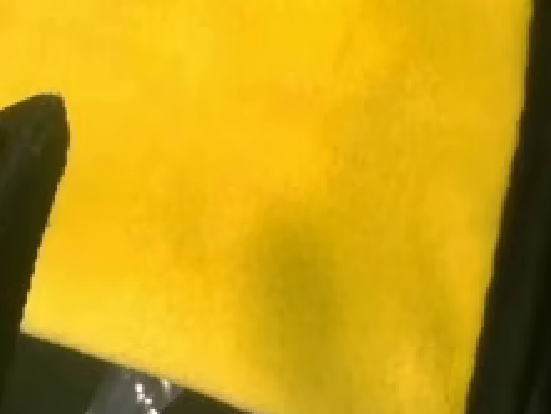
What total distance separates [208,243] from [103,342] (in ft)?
0.113

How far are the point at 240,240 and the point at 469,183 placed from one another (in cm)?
5.2

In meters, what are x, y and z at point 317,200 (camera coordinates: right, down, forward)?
(0.009, -0.001, 0.173)

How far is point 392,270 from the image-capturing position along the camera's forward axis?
16.5 centimetres

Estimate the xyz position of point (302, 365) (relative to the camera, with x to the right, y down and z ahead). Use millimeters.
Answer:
(6, 33, 171)

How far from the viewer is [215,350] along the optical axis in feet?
0.584

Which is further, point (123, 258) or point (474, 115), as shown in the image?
point (123, 258)

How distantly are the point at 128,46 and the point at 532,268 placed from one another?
0.349 ft

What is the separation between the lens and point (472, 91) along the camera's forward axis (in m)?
0.160

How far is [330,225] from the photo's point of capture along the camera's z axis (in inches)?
6.76

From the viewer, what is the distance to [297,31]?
7.00 inches

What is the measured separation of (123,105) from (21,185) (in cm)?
9.1

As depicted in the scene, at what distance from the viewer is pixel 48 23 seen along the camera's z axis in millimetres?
202

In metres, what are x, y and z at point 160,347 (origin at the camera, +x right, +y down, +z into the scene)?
(-0.025, 0.031, 0.182)

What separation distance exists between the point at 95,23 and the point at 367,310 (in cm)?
9.6

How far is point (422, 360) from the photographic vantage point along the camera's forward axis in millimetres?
160

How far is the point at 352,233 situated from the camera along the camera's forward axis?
0.556 ft

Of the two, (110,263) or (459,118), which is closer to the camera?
(459,118)

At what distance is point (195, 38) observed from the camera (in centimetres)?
18.8
